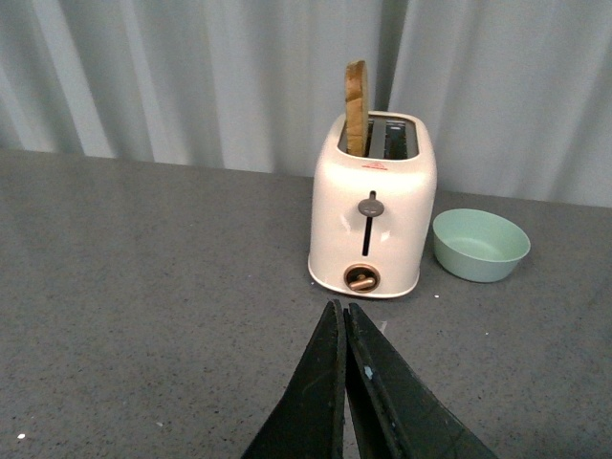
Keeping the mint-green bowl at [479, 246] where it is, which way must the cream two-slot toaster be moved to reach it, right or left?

Right.

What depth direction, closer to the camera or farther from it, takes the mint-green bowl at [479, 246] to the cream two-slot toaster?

Closer.

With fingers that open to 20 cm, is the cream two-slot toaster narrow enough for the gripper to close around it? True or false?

True.

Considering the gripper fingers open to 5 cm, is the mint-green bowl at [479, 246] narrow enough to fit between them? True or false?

False.

